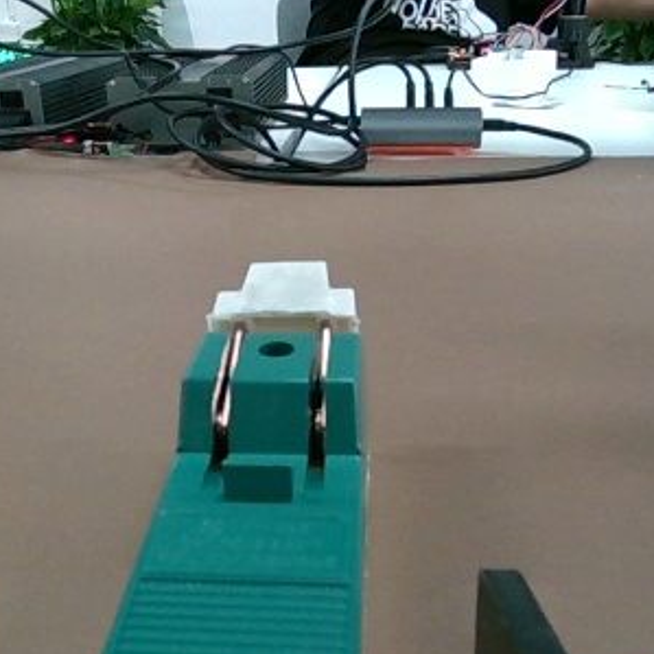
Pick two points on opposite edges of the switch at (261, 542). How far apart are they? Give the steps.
Real size ~ 4.3 cm
Edge pixels: (145, 541), (364, 544)
Size in the image = sqrt((364 - 145)**2 + (544 - 541)**2) = 219 px
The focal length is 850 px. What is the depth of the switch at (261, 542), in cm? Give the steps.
Depth = focal length * real size / size in the image = 850 * 4.3 / 219 = 16.7 cm
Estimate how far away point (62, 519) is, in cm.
22.9
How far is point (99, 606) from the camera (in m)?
0.196
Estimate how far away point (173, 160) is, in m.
0.638
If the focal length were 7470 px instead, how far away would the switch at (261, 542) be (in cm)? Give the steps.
Depth = focal length * real size / size in the image = 7470 * 4.3 / 219 = 146.7 cm
